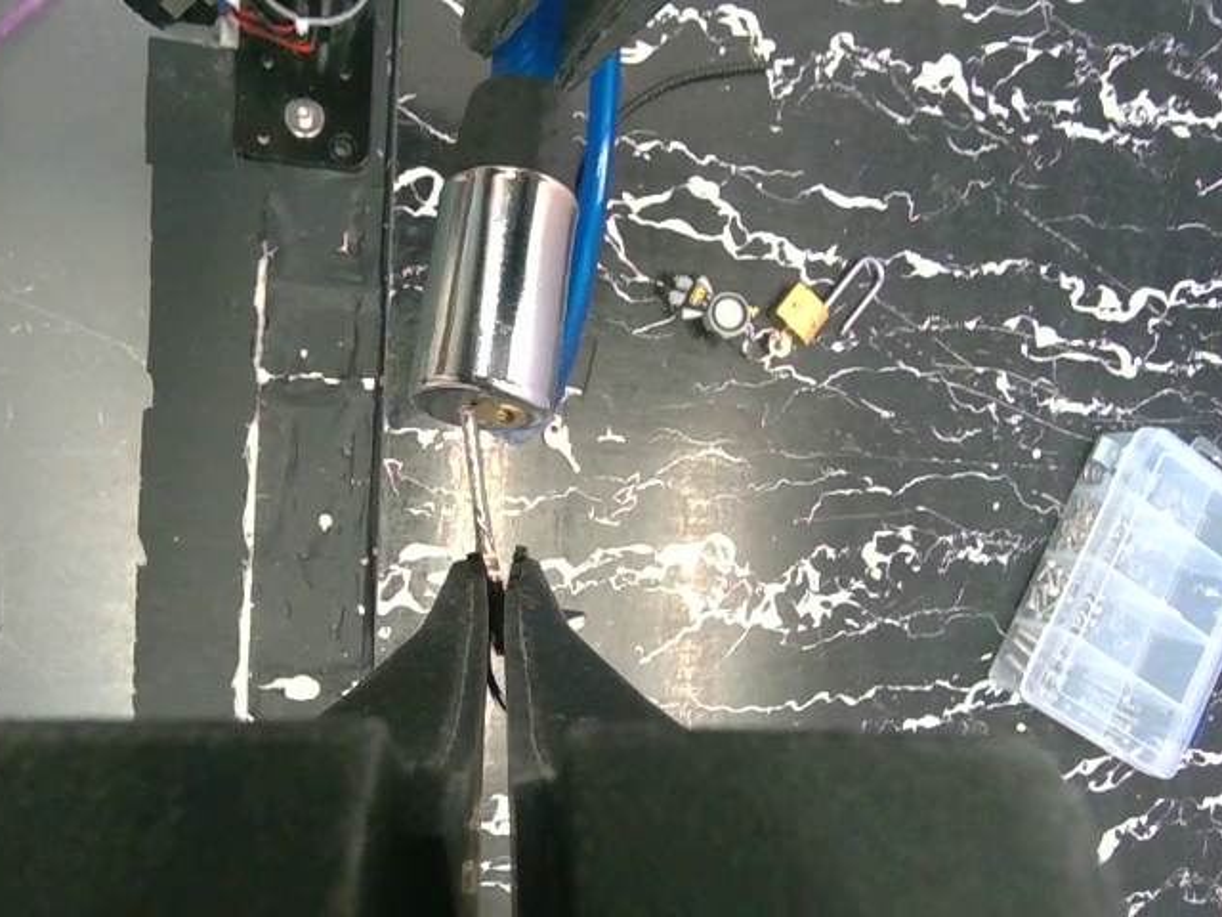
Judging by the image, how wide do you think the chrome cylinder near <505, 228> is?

It's about 23 mm across.

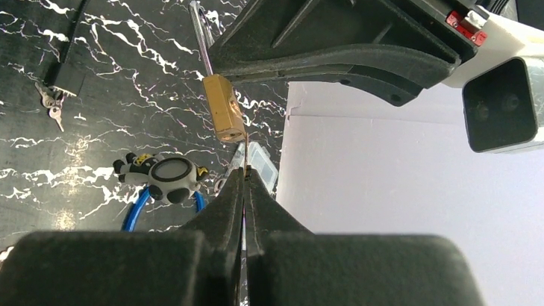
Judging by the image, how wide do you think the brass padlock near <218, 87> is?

It's about 13 mm across.

